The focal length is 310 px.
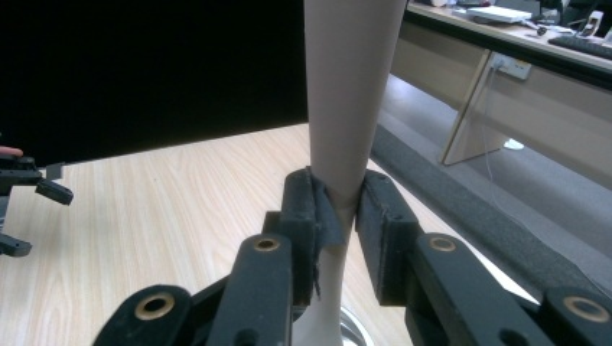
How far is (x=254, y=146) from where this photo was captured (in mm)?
642

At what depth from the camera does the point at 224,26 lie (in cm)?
60.6

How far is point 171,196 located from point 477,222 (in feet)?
4.441

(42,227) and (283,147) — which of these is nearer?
(42,227)

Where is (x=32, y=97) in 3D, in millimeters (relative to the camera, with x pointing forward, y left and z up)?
(547, 480, 133)

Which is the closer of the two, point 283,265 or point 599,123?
point 283,265

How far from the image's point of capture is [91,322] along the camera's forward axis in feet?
1.106

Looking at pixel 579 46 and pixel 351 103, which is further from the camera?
pixel 579 46

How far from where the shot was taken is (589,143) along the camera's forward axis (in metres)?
1.169

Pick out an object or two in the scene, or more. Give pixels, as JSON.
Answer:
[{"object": "spatula", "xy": [345, 108]}]

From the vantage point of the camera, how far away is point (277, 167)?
59.1 centimetres

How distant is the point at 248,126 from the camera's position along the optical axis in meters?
0.726

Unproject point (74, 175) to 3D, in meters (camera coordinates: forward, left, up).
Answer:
(0.524, 0.389, -0.004)

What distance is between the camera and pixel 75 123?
0.590m

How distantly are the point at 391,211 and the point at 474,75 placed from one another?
5.358 feet

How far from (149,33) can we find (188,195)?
12.15 inches

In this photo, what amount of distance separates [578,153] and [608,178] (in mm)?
125

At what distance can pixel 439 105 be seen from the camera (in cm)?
240.1
